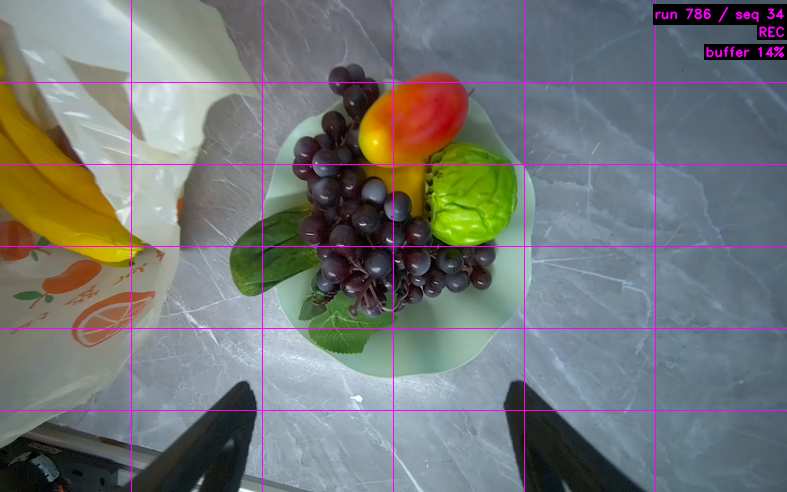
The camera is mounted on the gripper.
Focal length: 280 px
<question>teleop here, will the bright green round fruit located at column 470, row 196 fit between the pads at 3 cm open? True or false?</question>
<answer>false</answer>
